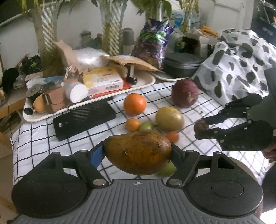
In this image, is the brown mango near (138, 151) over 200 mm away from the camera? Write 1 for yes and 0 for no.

0

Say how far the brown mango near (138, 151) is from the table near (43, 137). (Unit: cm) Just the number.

23.7

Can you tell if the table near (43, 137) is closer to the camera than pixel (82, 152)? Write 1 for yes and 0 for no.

0

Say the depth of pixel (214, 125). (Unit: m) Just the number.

0.298

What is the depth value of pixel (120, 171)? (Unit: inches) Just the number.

8.0

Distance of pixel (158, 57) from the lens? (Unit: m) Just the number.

0.431

